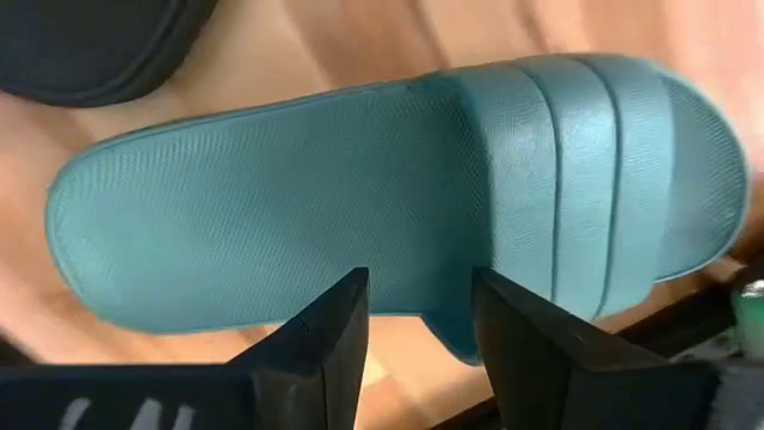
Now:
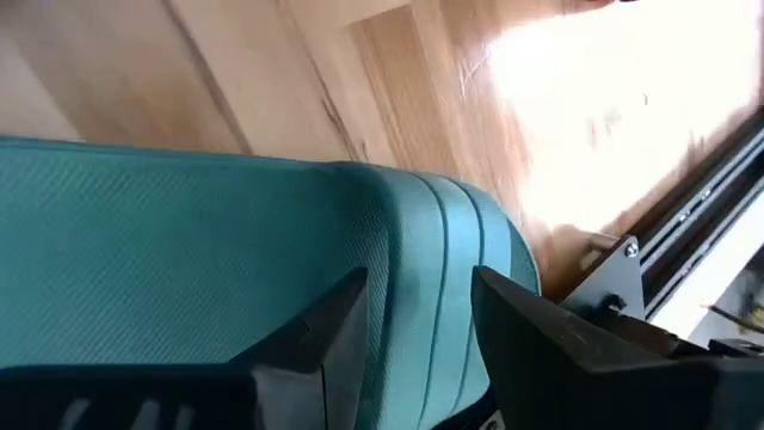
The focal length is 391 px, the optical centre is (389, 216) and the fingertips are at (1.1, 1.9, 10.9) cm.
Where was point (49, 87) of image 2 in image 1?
[297, 22]
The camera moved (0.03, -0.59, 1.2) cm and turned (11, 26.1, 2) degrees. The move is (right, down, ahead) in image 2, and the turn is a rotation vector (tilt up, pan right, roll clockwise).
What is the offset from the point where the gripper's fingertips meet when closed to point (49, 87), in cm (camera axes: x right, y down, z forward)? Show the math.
Same point in image 1: (297, 22)
Lens distortion: small, but the parallax is too slight for a reliable depth
Depth by eye ≈ 11.0 cm
Right of the camera ≈ -9.7 cm
Down from the camera ≈ -3.7 cm
From the fingertips = (right, down, depth) - fingertips = (-9.7, -3.7, 11.0) - (1.1, 1.9, 10.9) = (-10.8, -5.6, 0.1) cm
Between the fingers? no
